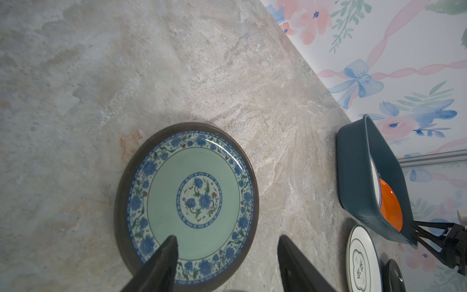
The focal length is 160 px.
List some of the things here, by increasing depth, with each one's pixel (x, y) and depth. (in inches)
blue floral plate: [192, 182]; 6.9 in
white plate: [363, 270]; 14.5 in
dark teal bin: [356, 140]; 14.9 in
black round dish: [392, 278]; 18.1 in
white plate: [375, 177]; 18.5 in
orange plate: [390, 208]; 19.7 in

